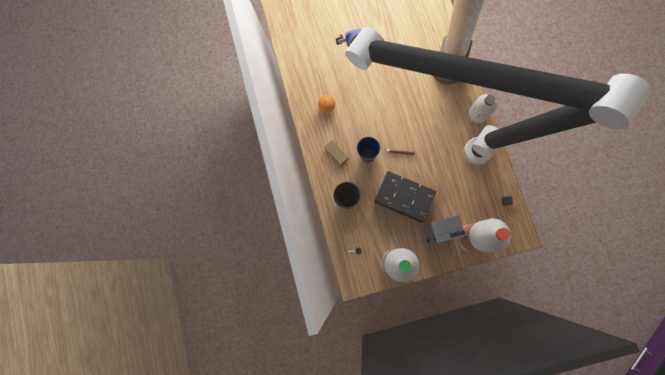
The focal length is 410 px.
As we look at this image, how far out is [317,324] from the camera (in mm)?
939

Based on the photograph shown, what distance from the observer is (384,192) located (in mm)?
1285

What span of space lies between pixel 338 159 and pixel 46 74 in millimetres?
1965

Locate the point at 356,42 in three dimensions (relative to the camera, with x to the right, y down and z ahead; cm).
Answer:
(5.5, -33.5, 93.9)

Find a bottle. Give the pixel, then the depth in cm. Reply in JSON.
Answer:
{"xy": [485, 236], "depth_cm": 105.1}

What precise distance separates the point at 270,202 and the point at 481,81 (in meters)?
1.43

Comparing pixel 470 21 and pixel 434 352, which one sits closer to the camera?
pixel 470 21

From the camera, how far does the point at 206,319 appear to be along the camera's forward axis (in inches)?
79.17

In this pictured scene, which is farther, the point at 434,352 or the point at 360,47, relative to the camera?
the point at 434,352

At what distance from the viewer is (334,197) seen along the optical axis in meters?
1.27

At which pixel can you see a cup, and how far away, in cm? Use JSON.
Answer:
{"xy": [368, 149], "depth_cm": 137.2}

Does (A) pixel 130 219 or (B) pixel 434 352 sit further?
(A) pixel 130 219

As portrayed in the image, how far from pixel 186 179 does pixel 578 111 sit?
1831 mm

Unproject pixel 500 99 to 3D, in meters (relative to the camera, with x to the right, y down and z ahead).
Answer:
(0.852, -0.445, 2.068)

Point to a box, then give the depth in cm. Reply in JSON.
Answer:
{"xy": [336, 152], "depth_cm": 136.0}

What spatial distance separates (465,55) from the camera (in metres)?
1.26

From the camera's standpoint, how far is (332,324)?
1.96 m

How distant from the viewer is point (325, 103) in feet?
4.45

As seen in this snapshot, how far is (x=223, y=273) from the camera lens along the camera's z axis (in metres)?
2.04

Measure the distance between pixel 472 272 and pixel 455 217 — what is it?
0.92 meters
